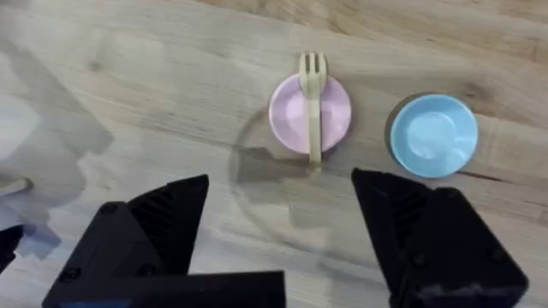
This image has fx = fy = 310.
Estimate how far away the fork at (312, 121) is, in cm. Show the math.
Physical size ~ 11.5 cm
Edge pixels: (312, 52), (312, 168)
Size in pixels = 168 - 52 = 116 px
Depth = focal length * physical size / size in pixels = 310 * 11.5 / 116 = 30.7 cm
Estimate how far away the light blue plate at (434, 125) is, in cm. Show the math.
Physical size ~ 7.8 cm
Edge pixels: (390, 136), (477, 136)
Size in pixels = 477 - 390 = 87 px
Depth = focal length * physical size / size in pixels = 310 * 7.8 / 87 = 27.8 cm
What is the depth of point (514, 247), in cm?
31.4
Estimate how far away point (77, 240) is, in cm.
35.9
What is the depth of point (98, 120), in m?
0.336
